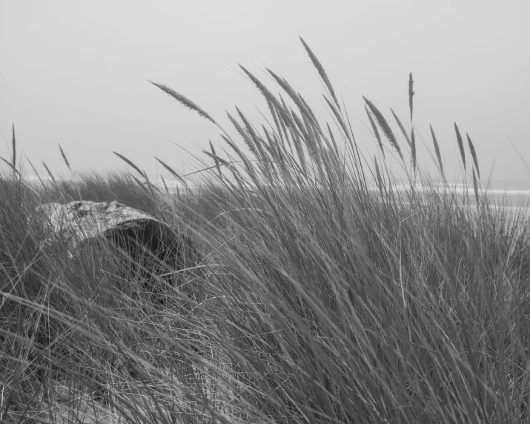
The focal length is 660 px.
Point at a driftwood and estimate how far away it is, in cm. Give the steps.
Position in the image: (126, 241)
Edges: (38, 207), (194, 269)
Apparent size = sqrt((194 - 38)**2 + (269 - 207)**2) = 168 px
Actual size ~ 90.0 cm
Depth = focal length * actual size / apparent size = 660 * 90.0 / 168 = 353.6 cm
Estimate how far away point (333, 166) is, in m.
2.346
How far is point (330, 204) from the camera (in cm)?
228.6
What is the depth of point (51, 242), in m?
3.016
